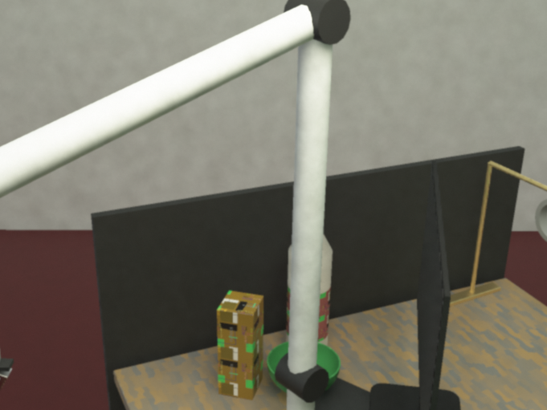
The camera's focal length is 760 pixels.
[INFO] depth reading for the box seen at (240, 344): 141 cm
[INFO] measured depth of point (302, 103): 108 cm
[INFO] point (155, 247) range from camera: 149 cm
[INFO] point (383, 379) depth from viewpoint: 153 cm
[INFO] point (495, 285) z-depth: 185 cm
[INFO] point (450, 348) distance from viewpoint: 163 cm
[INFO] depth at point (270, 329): 169 cm
